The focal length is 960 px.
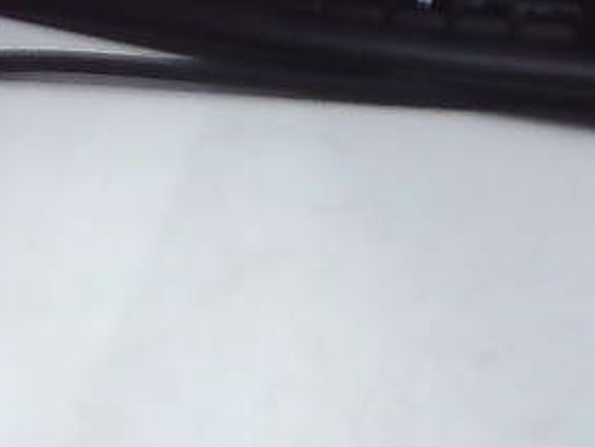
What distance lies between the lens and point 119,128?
1.109 ft

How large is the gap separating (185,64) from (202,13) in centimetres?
2.4

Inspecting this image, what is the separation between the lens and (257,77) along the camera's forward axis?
0.365 metres

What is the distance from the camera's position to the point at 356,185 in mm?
308

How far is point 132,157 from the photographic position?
0.321 meters

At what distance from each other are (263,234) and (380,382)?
72 mm

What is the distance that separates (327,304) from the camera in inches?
10.03

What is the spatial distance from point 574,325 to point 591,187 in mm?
76

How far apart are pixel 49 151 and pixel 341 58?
0.110 meters

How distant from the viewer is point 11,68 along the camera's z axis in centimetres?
36.8

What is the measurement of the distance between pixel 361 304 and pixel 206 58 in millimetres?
162

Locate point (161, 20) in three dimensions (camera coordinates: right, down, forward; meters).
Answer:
(-0.051, -0.077, 0.384)

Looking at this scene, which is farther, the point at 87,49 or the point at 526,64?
the point at 87,49

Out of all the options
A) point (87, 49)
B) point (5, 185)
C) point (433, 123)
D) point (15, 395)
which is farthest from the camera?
point (87, 49)

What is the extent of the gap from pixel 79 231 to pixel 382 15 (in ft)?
0.478

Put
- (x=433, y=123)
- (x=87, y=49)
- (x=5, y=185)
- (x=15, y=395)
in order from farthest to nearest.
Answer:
1. (x=87, y=49)
2. (x=433, y=123)
3. (x=5, y=185)
4. (x=15, y=395)

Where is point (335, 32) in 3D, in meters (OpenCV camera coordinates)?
(0.014, -0.069, 0.361)

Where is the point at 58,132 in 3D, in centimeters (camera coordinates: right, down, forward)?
(-7.9, -3.0, 33.4)

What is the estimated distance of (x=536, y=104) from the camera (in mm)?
348

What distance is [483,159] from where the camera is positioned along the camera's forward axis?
0.323 metres

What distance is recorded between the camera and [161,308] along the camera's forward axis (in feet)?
0.830

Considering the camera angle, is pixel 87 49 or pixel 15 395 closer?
pixel 15 395
